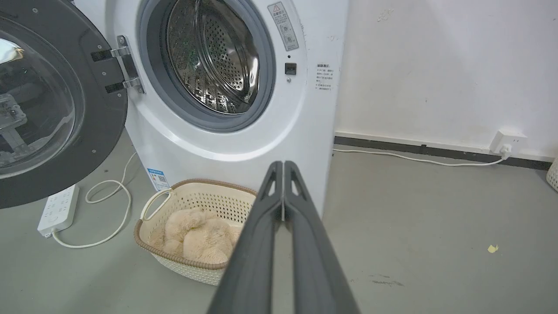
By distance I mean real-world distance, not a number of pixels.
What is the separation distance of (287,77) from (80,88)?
17.62 inches

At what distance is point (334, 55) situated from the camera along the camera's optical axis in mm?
366

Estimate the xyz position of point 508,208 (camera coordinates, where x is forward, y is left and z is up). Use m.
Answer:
(0.687, -0.791, -0.188)

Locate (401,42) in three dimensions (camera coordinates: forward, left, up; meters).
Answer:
(0.763, -0.451, 0.403)

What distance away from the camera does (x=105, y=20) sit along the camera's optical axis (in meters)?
0.469

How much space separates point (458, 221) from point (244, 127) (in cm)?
73.7

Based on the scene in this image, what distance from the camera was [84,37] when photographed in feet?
1.422

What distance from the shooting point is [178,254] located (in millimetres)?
538

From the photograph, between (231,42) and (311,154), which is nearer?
(311,154)

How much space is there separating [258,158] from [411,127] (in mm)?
737

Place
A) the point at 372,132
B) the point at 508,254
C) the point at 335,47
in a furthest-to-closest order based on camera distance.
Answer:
the point at 372,132
the point at 508,254
the point at 335,47

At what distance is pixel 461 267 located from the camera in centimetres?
55.1

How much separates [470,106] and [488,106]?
2.39 inches

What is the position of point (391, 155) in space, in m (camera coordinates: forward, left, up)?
(0.974, -0.525, -0.009)

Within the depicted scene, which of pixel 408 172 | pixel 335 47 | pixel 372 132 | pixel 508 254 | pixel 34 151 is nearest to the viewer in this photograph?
pixel 335 47

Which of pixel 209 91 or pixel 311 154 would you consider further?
pixel 209 91

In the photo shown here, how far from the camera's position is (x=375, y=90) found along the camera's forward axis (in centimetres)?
88.0

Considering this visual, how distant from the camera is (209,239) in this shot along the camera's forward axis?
1.757 ft

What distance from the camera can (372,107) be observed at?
3.023ft

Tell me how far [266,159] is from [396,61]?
0.655 meters

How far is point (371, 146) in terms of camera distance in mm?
1012

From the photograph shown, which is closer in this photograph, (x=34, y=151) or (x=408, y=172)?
(x=34, y=151)

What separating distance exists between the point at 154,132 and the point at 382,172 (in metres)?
0.845
